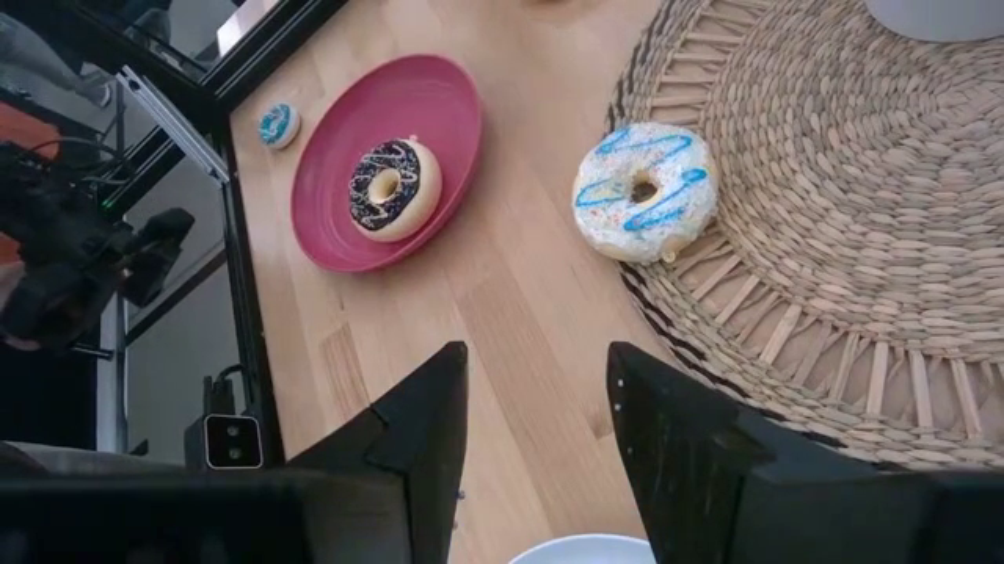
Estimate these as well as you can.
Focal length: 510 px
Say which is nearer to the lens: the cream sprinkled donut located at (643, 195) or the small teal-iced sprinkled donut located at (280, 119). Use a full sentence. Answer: From the camera's viewpoint, the closer of the cream sprinkled donut located at (643, 195) and the small teal-iced sprinkled donut located at (280, 119) is the cream sprinkled donut.
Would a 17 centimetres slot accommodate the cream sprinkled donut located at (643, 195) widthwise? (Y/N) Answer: Y
